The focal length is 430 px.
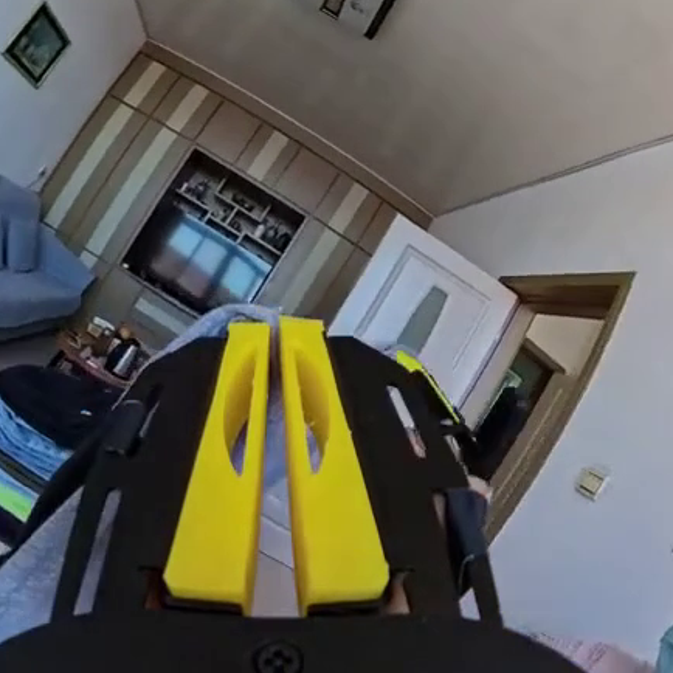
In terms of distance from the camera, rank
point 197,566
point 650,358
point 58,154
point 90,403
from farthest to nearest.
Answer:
point 58,154, point 650,358, point 90,403, point 197,566

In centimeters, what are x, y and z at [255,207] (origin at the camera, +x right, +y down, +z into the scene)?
(-72.8, -119.6, 385.1)

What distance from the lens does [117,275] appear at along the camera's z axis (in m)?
3.497

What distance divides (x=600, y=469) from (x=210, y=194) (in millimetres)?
3631

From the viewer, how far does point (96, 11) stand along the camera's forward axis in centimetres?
235.7

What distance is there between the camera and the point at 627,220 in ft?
5.521

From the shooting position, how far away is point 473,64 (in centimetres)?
200.4

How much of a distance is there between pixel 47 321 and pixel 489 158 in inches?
136.64

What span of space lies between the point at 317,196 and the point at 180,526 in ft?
13.301

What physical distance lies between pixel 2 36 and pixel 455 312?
10.299ft

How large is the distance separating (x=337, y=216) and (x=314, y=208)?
0.228 meters

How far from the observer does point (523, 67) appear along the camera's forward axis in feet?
5.996

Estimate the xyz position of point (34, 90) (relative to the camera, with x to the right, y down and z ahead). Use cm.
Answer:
(-208.9, -178.8, 229.9)

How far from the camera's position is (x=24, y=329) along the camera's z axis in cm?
252.3

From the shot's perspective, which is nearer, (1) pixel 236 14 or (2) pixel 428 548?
(2) pixel 428 548

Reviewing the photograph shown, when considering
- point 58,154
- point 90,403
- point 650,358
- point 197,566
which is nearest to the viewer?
point 197,566

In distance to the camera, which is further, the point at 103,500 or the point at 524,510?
the point at 524,510

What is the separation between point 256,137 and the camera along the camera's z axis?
12.109 ft

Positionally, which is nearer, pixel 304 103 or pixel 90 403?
pixel 90 403

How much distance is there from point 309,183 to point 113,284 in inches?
79.17

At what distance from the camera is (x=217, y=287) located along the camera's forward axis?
3.845 m

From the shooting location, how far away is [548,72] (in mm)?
1761

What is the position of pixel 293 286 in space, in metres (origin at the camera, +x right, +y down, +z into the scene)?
(-0.382, -0.459, 3.944)
